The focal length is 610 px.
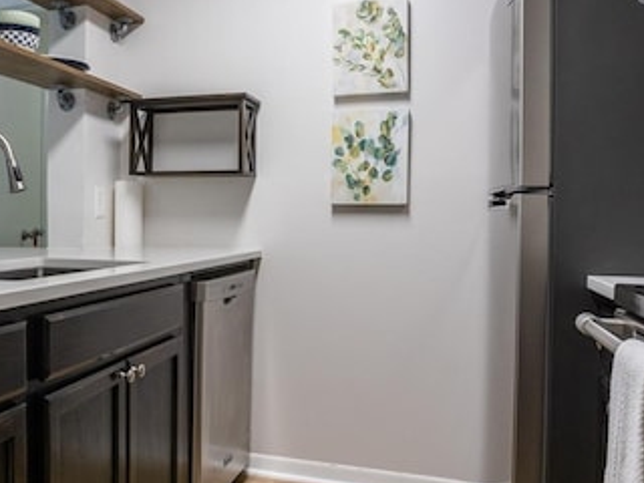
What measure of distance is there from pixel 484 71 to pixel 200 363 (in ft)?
4.87

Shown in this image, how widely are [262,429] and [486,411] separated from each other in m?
0.86

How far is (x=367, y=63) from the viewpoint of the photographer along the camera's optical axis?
243cm

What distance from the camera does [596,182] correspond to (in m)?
1.60

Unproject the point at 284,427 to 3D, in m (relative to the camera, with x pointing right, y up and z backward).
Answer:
(-0.17, -0.77, -2.55)

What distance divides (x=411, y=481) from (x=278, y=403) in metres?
0.57

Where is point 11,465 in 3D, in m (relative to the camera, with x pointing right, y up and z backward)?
(-0.57, -0.41, -1.03)

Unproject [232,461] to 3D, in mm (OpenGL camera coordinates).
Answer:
(-346, -828, -2278)

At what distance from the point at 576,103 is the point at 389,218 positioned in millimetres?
962

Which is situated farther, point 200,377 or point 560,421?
point 200,377

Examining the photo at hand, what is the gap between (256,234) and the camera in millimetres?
2557

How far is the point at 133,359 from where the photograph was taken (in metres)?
1.49

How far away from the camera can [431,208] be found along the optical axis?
2435mm

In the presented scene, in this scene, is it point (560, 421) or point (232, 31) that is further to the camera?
point (232, 31)

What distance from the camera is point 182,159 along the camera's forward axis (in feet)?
8.34

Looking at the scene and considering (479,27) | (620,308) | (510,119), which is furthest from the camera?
(479,27)

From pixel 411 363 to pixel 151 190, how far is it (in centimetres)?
130

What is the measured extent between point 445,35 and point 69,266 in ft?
5.33

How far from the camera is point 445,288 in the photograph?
2.44 meters

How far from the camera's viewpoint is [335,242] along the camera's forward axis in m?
2.50

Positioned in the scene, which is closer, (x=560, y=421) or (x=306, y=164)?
(x=560, y=421)

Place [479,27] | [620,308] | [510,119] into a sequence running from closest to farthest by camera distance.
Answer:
[620,308] < [510,119] < [479,27]

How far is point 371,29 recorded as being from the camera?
2420mm
